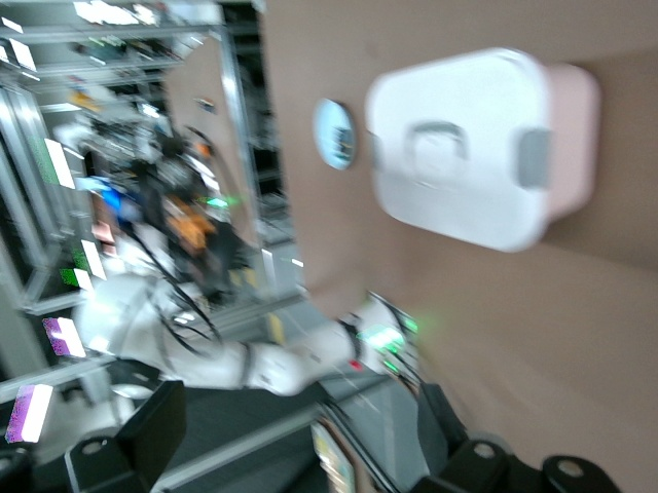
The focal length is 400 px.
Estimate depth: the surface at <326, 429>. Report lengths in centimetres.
The depth is 204.8 centimetres.
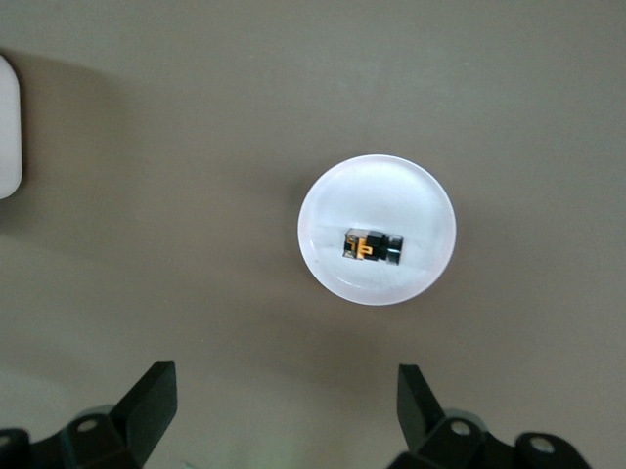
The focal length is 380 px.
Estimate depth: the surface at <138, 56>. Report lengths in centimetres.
The depth is 45.3 centimetres.
